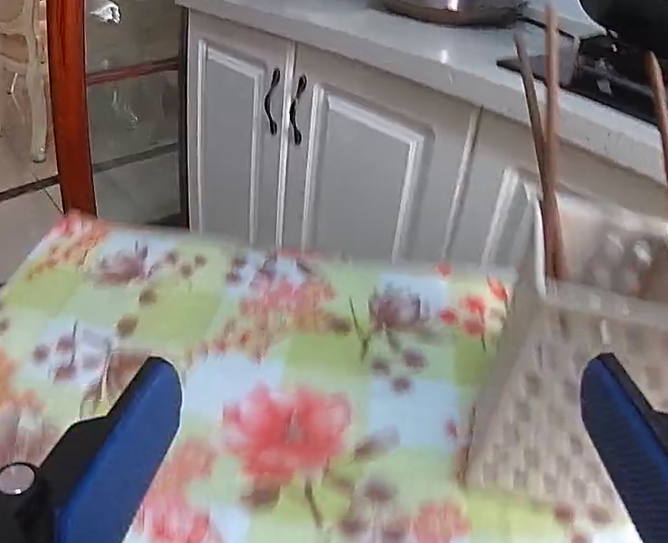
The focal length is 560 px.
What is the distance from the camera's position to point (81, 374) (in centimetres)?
33.1

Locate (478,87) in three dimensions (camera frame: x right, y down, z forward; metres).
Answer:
(0.184, -0.235, 0.669)

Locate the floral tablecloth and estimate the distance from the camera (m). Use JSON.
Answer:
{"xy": [293, 343], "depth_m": 0.376}

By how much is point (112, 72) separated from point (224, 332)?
3.709 ft

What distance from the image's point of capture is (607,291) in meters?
0.274

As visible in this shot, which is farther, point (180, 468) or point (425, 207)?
point (425, 207)

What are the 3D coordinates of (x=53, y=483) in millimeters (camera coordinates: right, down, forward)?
(-46, 36, 79)

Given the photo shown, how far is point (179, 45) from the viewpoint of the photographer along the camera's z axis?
135.9 cm

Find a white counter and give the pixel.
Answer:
[384, 26]

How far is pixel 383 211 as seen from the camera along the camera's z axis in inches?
36.00

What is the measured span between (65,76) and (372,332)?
42.55 inches

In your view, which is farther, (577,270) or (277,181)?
(277,181)

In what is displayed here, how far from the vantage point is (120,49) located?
1.232 meters

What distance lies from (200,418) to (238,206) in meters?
0.959

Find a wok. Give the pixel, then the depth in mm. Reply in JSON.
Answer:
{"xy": [654, 14], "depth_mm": 620}

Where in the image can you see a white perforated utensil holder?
[571, 360]

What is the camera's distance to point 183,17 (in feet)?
4.029

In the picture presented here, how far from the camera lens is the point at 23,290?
15.10 inches

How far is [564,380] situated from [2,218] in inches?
77.83

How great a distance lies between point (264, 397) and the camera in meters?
0.336

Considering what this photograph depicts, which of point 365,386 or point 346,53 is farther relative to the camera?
point 346,53
